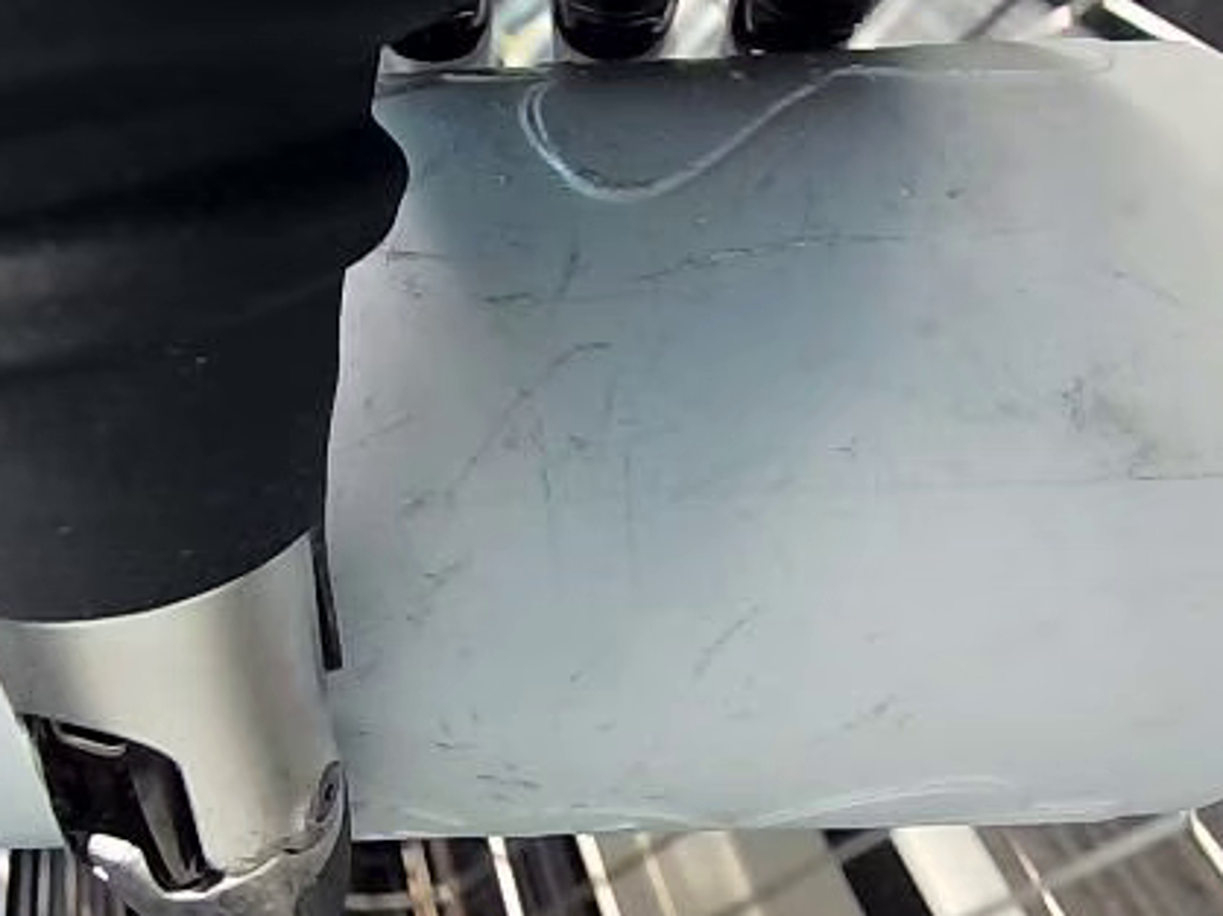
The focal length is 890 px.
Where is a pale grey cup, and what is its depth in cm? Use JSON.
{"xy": [844, 443], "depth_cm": 8.3}
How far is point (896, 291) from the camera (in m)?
0.084
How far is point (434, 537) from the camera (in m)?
0.084
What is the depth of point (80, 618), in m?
0.061
